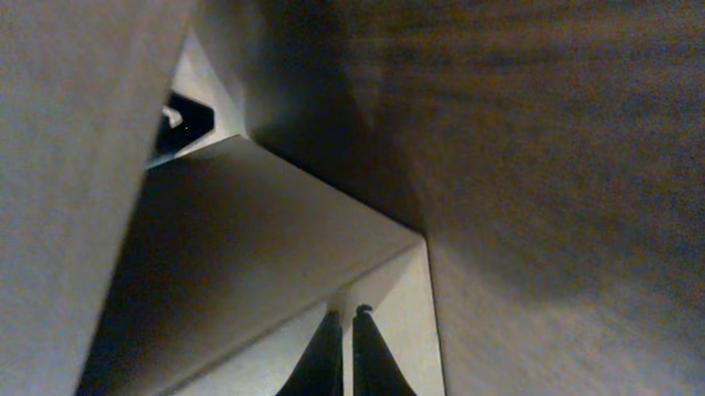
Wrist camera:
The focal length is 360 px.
Please report how much more distance separates the camera from pixel (389, 194) than from pixel (499, 217). I need it in inches. Leave out the unit.
=> 1.5
Looking at this photo, what's the depth of pixel (396, 162)? I need it in inches. Leave out the unit.
=> 4.2
Between pixel (173, 348) and pixel (151, 298), what's the distance? I need it in inches. Leave out the unit.
=> 0.9
Estimate the distance between the camera and pixel (151, 298). I need it in inches. Leave out the unit.
=> 4.0
Depth estimate for pixel (241, 342), please. I need it in inches. Leave out the unit.
=> 3.3
Give me the range from the camera to pixel (173, 348). I need it in inches. Leave out the unit.
=> 3.4
depth from camera for pixel (396, 21)
I need it in inches. Leave out the unit.
=> 3.3
How much distance lies between pixel (396, 21) and pixel (499, 217), point to point? I need it in inches. Leave out the unit.
=> 2.0
